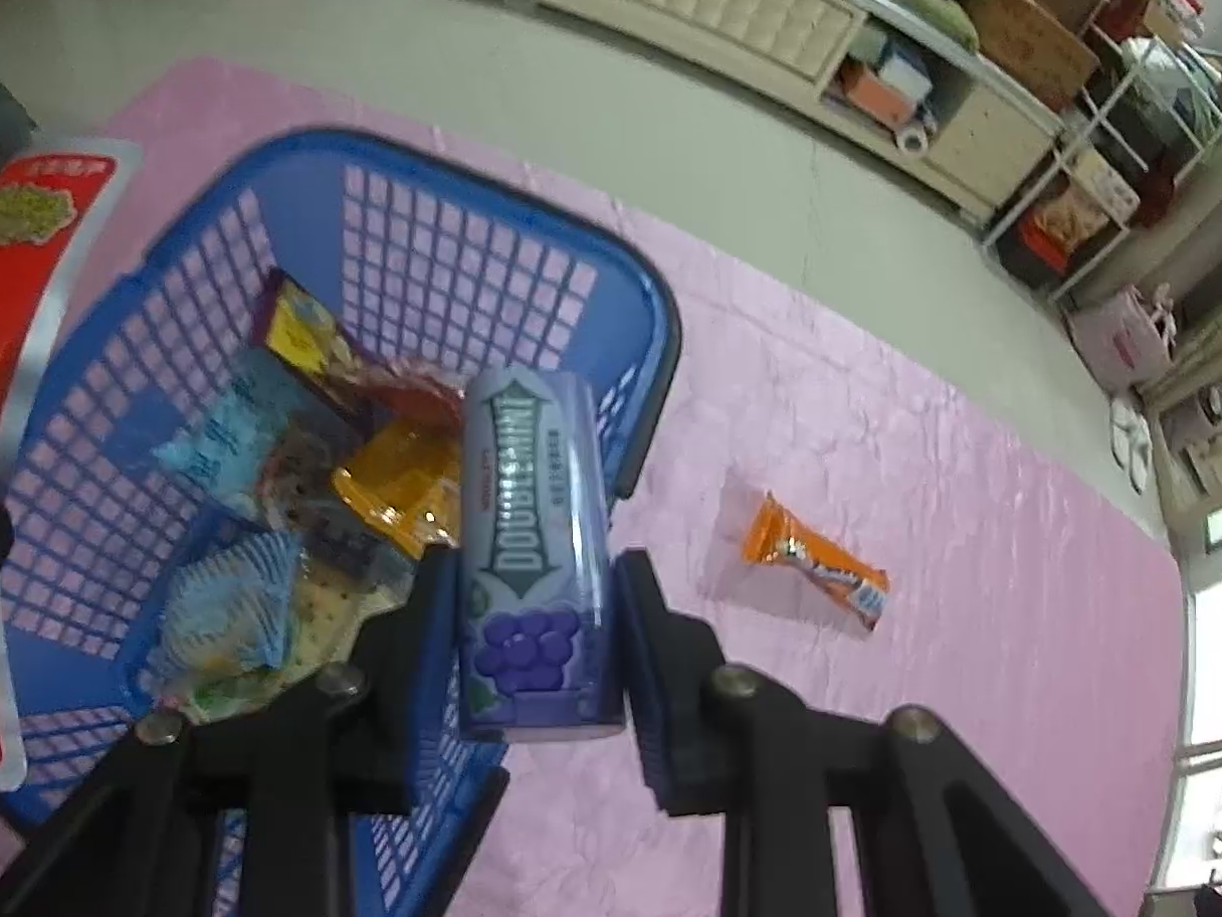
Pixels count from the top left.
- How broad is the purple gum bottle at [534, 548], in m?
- 0.026 m
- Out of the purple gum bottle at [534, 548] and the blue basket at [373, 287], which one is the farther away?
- the blue basket
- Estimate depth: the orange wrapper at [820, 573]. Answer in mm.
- 270 mm
